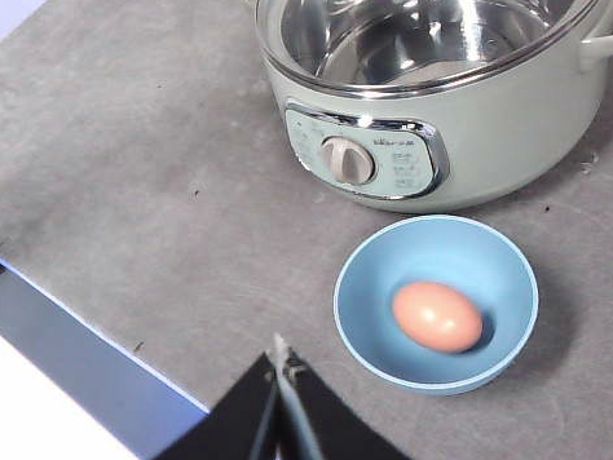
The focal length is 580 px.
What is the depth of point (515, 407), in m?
0.360
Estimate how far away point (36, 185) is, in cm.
62.3
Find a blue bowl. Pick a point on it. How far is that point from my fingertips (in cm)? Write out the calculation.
Where the fingertips would meet: at (280, 365), depth ~ 13.4 cm
Blue bowl: at (389, 264), depth ~ 40.4 cm
Forward = object depth - fingertip depth = 40.4 - 13.4 = 27.0 cm
Right of the fingertips ~ 7.6 cm
Down from the fingertips ~ -1.8 cm
Distance = sqrt(forward**2 + right**2 + down**2) = sqrt(27.0**2 + 7.6**2 + (-1.8)**2) = 28.1 cm
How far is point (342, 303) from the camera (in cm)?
37.9
